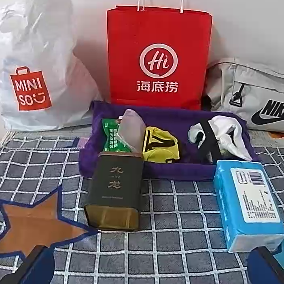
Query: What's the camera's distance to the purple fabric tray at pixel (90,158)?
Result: 17.1 in
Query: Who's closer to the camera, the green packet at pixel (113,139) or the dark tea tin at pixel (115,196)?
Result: The dark tea tin
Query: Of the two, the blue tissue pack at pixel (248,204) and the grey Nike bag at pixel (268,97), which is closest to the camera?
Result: The blue tissue pack
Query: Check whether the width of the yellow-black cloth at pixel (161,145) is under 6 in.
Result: Yes
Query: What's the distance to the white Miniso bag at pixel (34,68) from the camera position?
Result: 16.4 in
